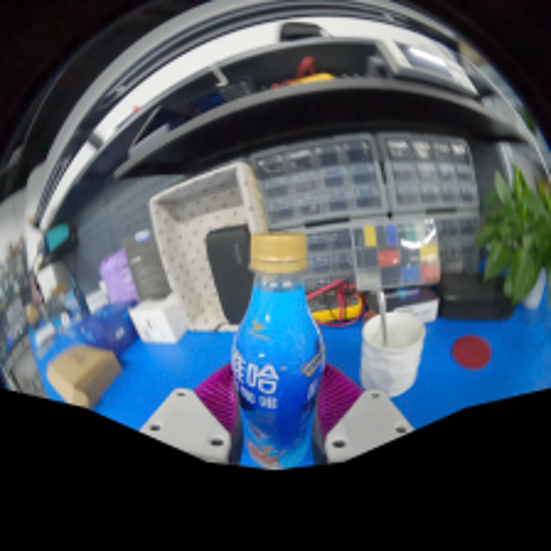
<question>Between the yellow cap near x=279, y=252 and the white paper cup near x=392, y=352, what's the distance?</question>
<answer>7.1 inches</answer>
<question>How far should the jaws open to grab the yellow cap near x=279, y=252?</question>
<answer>1.0 inches</answer>
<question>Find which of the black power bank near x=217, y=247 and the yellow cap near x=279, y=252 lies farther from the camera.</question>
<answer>the black power bank</answer>
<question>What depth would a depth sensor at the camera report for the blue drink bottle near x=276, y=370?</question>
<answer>3.7 inches</answer>
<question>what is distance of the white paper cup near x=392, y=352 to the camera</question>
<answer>7.6 inches</answer>
